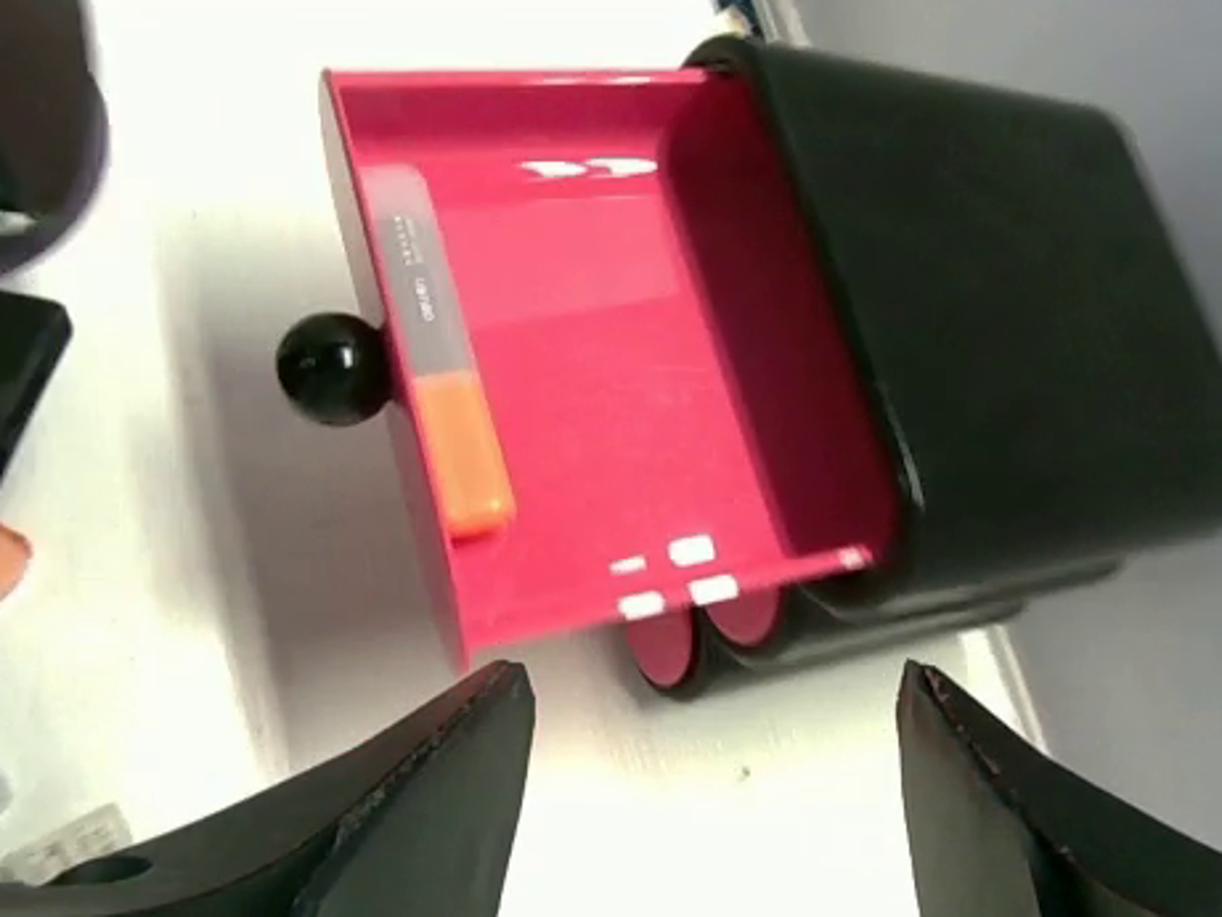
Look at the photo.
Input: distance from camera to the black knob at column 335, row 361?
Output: Approximately 269 millimetres.
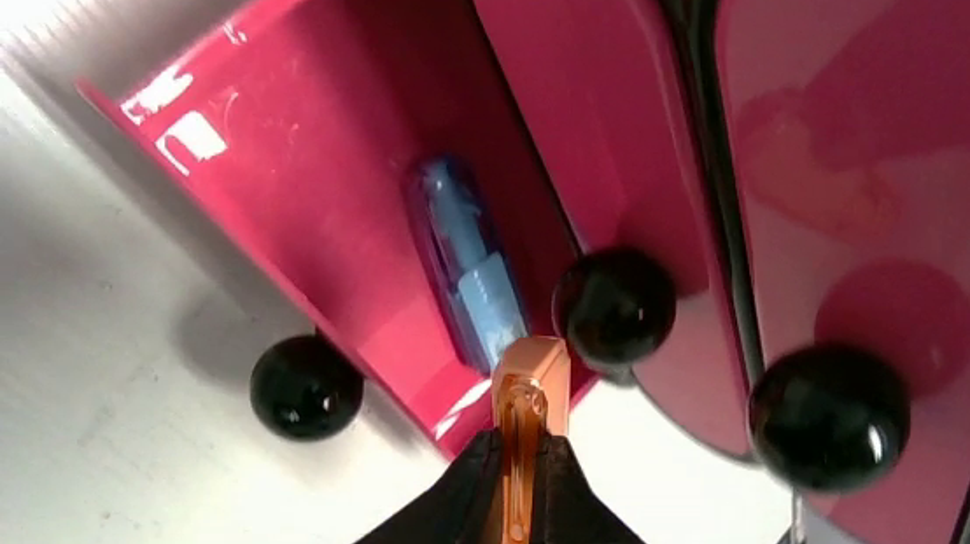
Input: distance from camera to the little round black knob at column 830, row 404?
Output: Approximately 128 millimetres.
